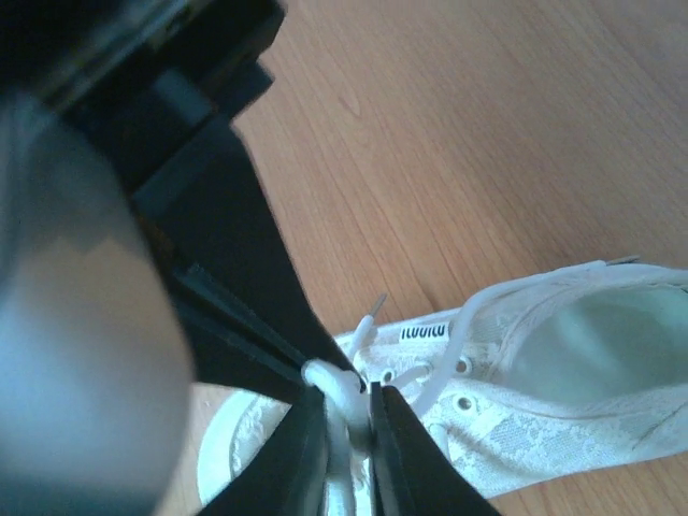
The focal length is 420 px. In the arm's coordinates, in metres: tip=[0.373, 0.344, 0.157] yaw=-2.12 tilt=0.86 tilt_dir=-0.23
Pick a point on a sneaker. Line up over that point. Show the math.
Sneaker: pixel (555, 376)
Going straight down, the gripper lands at: (349, 406)
Offset right in the picture: about 0.051 m
Offset up in the picture: about 0.012 m
Picture right, in the arm's axes = (cos(yaw), sin(yaw)) = (cos(-2.12), sin(-2.12)) = (-0.522, -0.853)
Picture up, in the arm's axes = (-sin(yaw), cos(yaw)) = (0.853, -0.522)
Move = offset right * picture right + offset up * picture up = 0.051 * (-0.522, -0.853) + 0.012 * (0.853, -0.522) = (-0.016, -0.050) m
Goal = tip + move = (0.373, 0.344) + (-0.016, -0.050) = (0.357, 0.294) m
Length of the move = sqrt((-0.016)^2 + (-0.050)^2) = 0.052 m
Lined up before the move (within 0.02 m)? 0.052 >= 0.02, so no
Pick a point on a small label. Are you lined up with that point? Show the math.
Small label: pixel (419, 332)
Going straight down, the gripper lands at: (349, 406)
Offset right in the picture: about 0.001 m
Offset up in the picture: about 0.031 m
Picture right, in the arm's axes = (cos(yaw), sin(yaw)) = (cos(-2.12), sin(-2.12)) = (-0.522, -0.853)
Picture up, in the arm's axes = (-sin(yaw), cos(yaw)) = (0.853, -0.522)
Move = offset right * picture right + offset up * picture up = 0.001 * (-0.522, -0.853) + 0.031 * (0.853, -0.522) = (0.026, -0.017) m
Goal = tip + move = (0.373, 0.344) + (0.026, -0.017) = (0.399, 0.327) m
Length of the move = sqrt(0.026^2 + (-0.017)^2) = 0.031 m
Lined up (within 0.02 m)? 0.031 >= 0.02, so no
